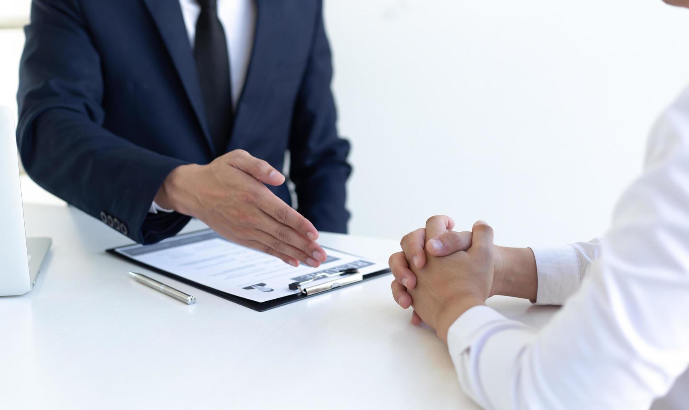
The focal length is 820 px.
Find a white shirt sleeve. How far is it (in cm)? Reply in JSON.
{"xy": [563, 269], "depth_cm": 92.8}
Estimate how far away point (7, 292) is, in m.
0.966
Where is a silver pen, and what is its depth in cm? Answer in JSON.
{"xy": [164, 288], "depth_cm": 97.8}
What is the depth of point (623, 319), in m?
0.626
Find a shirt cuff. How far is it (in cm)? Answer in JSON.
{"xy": [486, 353], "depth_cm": 72.3}
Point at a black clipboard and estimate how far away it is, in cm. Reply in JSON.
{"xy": [233, 297], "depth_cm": 95.3}
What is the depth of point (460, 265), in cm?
86.5
